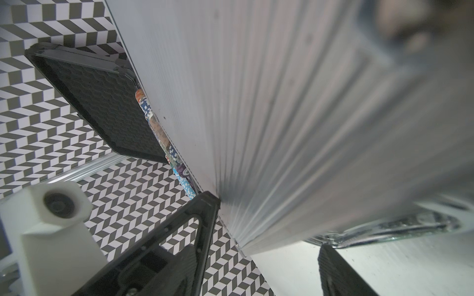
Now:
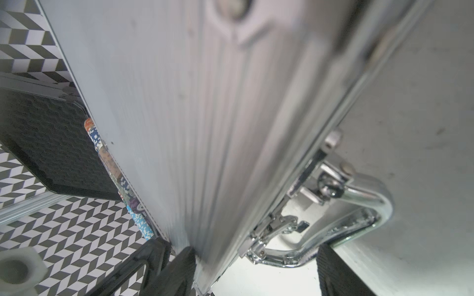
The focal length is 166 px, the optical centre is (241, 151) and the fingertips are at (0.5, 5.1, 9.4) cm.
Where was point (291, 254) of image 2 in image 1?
[332, 236]
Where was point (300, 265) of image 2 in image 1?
[341, 248]
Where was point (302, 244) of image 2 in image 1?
[344, 230]
